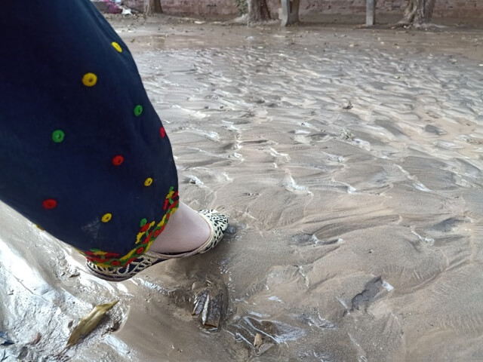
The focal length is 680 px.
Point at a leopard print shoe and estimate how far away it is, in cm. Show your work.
Location: (157, 258)
Endpoints: (96, 276), (226, 225)
Apparent size = √((226 − 96)² + (276 − 225)²) = 140 px
Real size ≈ 22.0 cm
Depth = focal length × real size / apparent size = 680 × 22.0 / 140 = 106.9 cm
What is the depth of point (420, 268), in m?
1.115
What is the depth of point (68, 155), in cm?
86.0
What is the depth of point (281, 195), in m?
1.377
